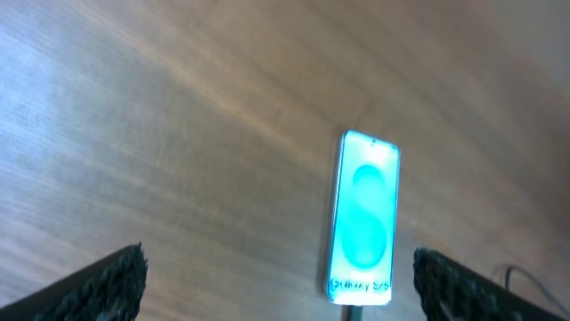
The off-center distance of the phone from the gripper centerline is 7.2 cm to the right.
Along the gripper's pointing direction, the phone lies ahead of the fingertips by 14.7 cm.
